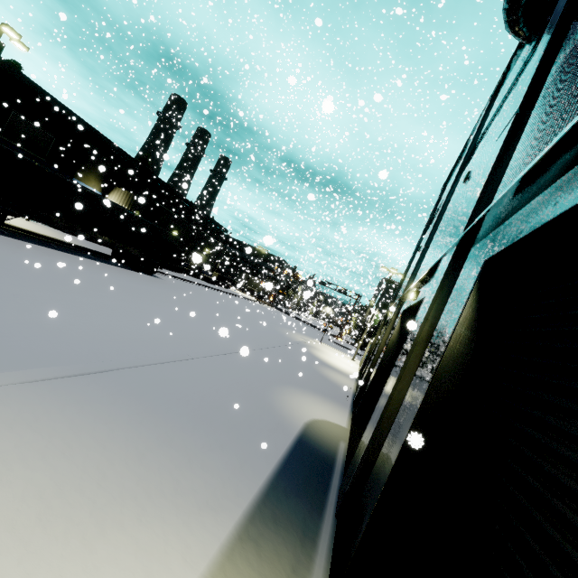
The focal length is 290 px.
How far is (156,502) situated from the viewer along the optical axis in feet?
11.3

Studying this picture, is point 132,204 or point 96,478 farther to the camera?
point 132,204

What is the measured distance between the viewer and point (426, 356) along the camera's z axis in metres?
4.41

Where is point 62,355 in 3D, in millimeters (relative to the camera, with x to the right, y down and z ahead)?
(-4828, 1417, 6168)

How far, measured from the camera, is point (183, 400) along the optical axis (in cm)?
605

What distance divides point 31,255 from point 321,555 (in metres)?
16.1

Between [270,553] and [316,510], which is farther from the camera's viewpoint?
[316,510]

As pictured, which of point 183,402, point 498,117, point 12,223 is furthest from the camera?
point 12,223

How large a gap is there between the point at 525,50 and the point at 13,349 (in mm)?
17149

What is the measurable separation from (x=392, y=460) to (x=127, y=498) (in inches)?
127

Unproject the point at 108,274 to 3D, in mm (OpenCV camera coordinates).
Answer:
(-10589, -876, 16984)

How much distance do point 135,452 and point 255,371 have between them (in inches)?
253

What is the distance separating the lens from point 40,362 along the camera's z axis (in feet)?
18.2

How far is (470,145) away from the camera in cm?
1262

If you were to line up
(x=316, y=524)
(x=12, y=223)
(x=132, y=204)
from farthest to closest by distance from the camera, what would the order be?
(x=132, y=204)
(x=12, y=223)
(x=316, y=524)

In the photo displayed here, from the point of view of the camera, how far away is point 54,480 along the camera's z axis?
3123 mm

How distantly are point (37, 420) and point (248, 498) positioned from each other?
3048 millimetres

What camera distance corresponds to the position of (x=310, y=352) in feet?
69.1

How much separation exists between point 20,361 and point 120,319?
494 centimetres

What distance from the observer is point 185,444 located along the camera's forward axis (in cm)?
470

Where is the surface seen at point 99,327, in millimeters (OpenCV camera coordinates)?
(-5616, 1139, 8578)

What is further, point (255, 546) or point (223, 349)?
point (223, 349)

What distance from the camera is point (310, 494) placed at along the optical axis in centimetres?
491
